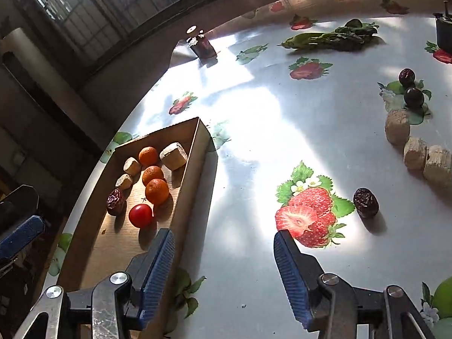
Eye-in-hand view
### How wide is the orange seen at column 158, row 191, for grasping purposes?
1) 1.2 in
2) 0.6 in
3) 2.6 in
1

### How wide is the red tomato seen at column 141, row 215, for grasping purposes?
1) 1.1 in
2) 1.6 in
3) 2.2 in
1

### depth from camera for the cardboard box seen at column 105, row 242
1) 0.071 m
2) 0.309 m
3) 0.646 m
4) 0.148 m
2

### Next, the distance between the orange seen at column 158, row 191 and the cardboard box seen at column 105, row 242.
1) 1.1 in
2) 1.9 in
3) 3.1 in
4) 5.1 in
4

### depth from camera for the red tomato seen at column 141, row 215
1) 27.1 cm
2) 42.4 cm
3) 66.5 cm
1

